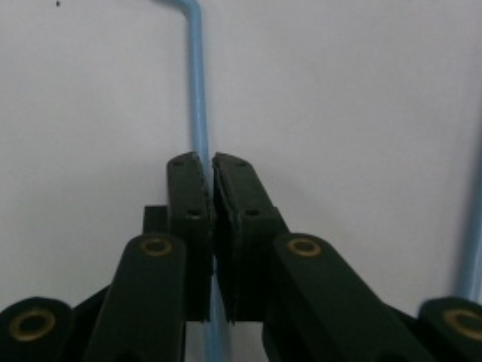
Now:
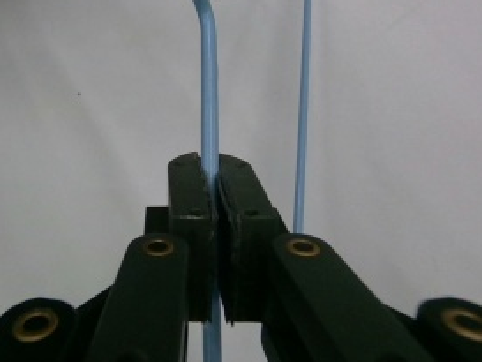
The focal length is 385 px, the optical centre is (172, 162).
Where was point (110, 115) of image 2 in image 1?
[109, 42]
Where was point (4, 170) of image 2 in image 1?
out of view
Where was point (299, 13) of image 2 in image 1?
out of view
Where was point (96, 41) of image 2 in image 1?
out of view
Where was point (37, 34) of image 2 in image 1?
out of view
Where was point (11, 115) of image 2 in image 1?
out of view
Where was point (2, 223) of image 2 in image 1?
out of view
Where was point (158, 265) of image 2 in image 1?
on the gripper
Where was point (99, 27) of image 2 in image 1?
out of view
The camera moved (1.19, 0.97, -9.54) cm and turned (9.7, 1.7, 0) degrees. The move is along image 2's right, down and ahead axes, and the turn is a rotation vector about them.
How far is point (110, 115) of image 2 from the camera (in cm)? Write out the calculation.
Match in image 1: (109, 42)
Lens distortion: small
With the camera's turn undone = (109, 42) rotated by (-9.7, -1.7, 0) degrees = (100, 110)
Parallax in x = 100 - 110 = -10 px
Pixels from centre = 100 - 172 = -72 px
Depth = (focal length · move right - pixels from centre · move ahead) / parallax = (385 · 1.19 - (-72) · (-9.54)) / (-10) = (458.15 - 686.88) / (-10) = -228.73 / (-10) = 22.9 cm
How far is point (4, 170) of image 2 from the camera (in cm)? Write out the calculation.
Match in image 1: out of view, so can't triangulate
Depth ≈ 21.1 cm
